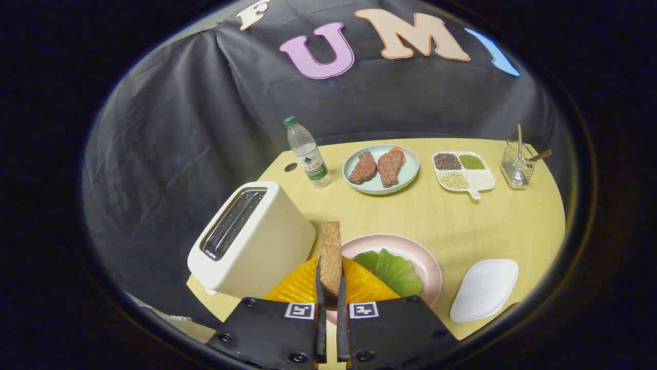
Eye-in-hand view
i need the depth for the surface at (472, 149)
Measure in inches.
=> 15.2 inches
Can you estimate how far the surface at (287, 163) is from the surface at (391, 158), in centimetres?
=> 40.9 centimetres
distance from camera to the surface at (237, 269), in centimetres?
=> 15.9 centimetres
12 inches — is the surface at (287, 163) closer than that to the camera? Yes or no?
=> no
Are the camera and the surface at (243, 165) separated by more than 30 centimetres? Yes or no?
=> yes
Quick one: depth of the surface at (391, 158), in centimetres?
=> 42.8 centimetres
